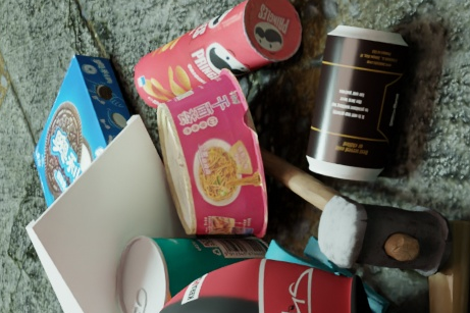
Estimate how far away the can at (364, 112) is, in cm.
83.7
